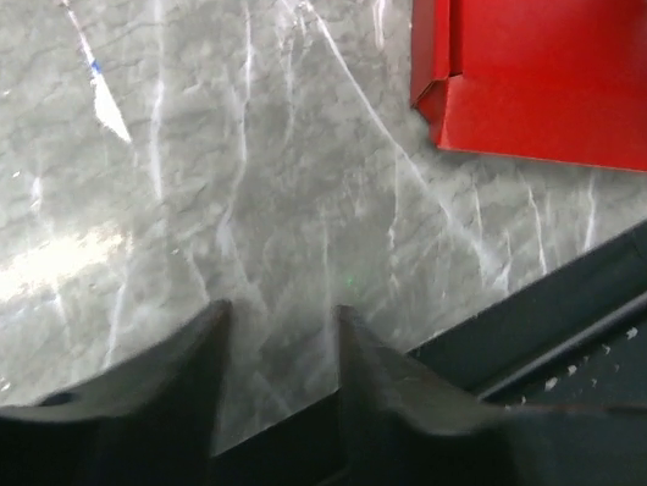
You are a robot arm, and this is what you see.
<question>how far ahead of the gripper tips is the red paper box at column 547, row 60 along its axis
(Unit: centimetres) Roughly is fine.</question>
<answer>Approx. 7 centimetres</answer>
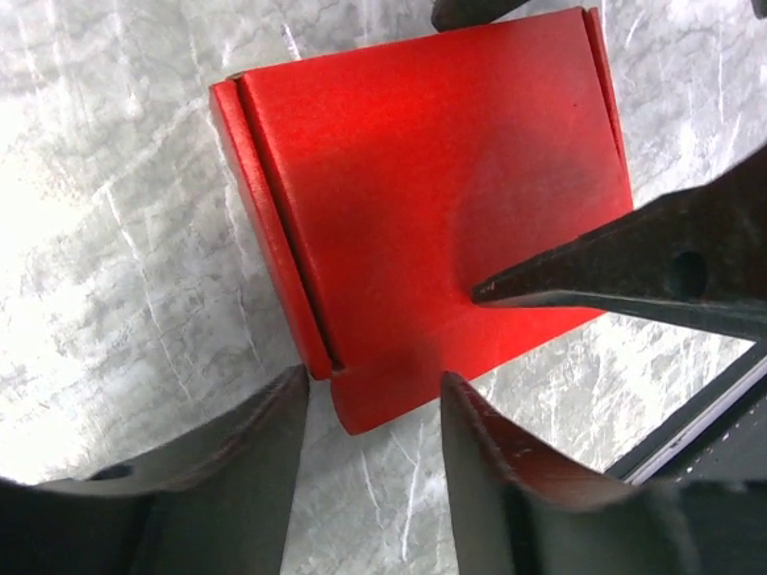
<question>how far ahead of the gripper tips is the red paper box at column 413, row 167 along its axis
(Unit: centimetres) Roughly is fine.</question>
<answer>Approx. 4 centimetres</answer>
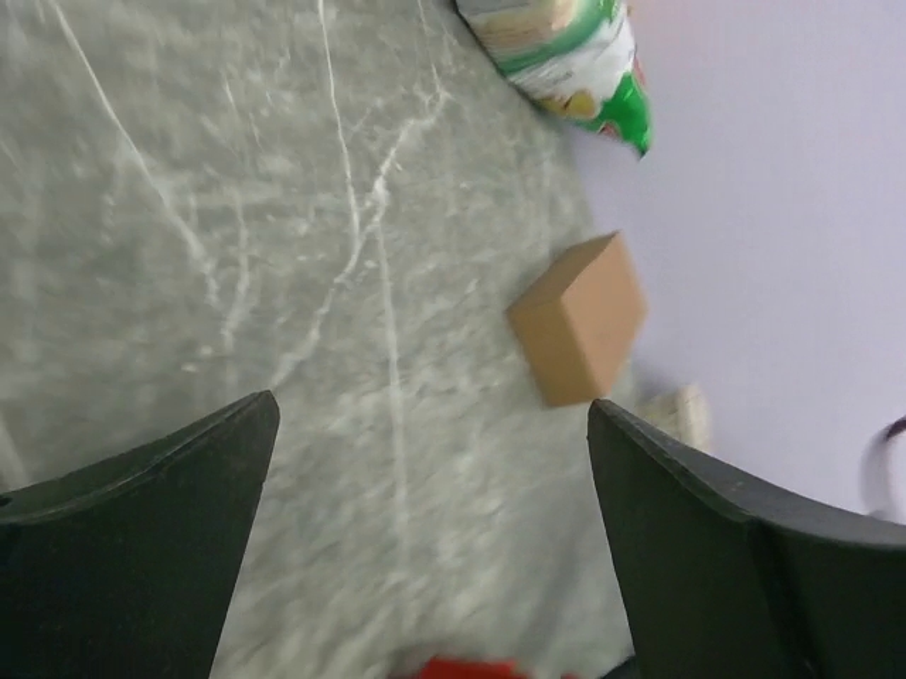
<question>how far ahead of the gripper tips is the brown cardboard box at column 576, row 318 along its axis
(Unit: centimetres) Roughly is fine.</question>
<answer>Approx. 21 centimetres</answer>
